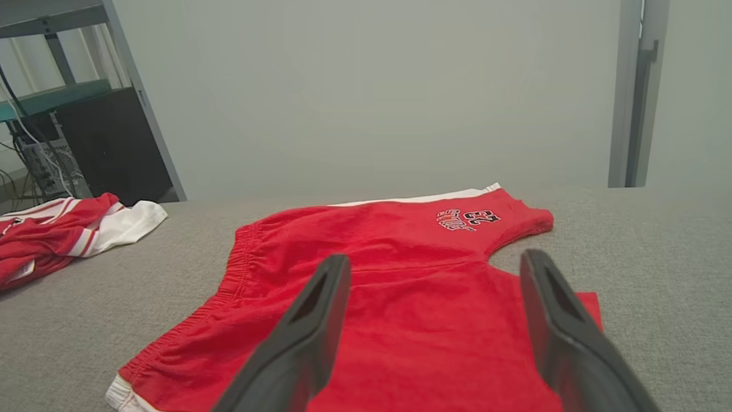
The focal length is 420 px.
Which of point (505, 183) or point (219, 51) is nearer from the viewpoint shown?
point (505, 183)

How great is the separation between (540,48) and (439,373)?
2.068 ft

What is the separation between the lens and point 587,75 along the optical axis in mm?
688

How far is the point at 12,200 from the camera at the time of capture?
242.7cm

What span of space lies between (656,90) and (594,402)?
0.782 metres

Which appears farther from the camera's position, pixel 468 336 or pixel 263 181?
pixel 263 181

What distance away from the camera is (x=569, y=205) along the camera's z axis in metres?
0.432

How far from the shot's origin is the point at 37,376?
0.340m

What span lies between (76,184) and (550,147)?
60.63 inches

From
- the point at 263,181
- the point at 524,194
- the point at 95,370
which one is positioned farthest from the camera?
the point at 263,181

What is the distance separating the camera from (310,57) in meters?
0.838

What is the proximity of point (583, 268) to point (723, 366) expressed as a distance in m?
0.119

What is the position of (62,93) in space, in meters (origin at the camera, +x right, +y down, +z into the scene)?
(-0.942, -0.348, 1.480)

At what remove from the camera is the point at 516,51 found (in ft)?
2.331

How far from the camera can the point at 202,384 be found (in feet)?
0.922

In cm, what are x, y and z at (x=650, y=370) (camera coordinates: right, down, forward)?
(16.5, 9.6, 22.2)

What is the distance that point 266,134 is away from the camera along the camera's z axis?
37.09 inches

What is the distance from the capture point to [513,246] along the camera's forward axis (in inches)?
14.45

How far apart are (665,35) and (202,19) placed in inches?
32.51

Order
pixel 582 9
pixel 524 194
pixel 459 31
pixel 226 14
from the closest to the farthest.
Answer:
pixel 524 194, pixel 582 9, pixel 459 31, pixel 226 14

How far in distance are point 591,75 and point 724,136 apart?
254 millimetres

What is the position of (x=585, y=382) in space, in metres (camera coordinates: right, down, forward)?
(0.036, 0.030, 0.065)
